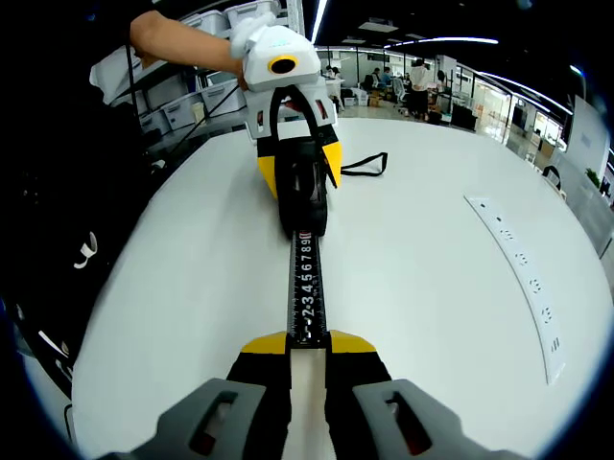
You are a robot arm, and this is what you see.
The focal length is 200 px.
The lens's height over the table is 14.8 centimeters.
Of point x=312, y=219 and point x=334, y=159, point x=312, y=219 is lower.
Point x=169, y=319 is 0.0 centimeters above the table.
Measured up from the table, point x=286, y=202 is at 4.4 centimeters.
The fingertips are 1.5 centimeters off the table.
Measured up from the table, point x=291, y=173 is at 6.7 centimeters.
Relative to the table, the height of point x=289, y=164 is 7.4 centimeters.
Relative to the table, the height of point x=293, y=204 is 4.3 centimeters.
